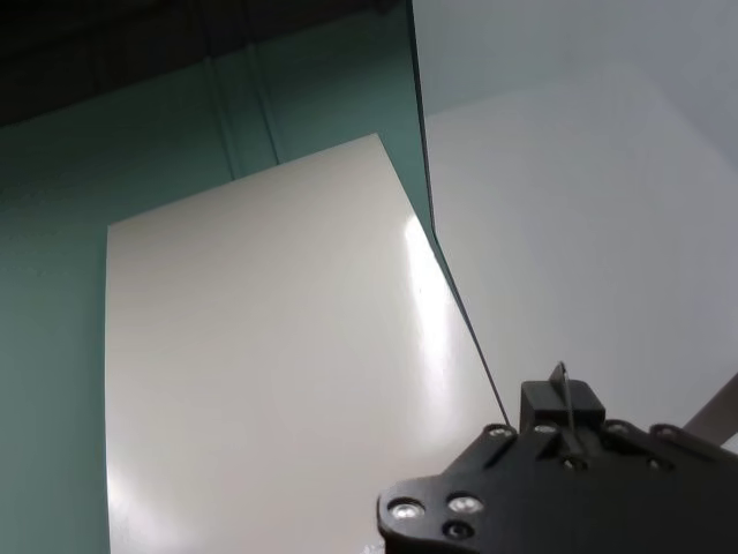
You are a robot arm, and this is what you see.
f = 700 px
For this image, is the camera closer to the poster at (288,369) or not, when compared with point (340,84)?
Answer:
yes
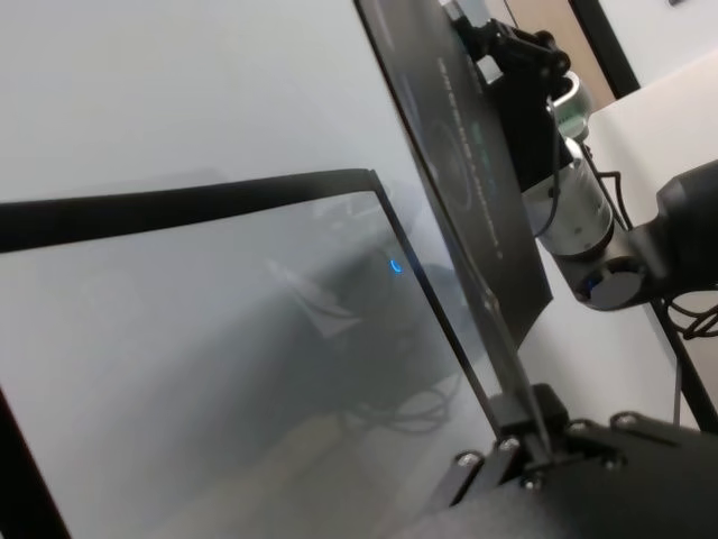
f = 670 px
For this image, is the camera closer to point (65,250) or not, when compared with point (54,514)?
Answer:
no
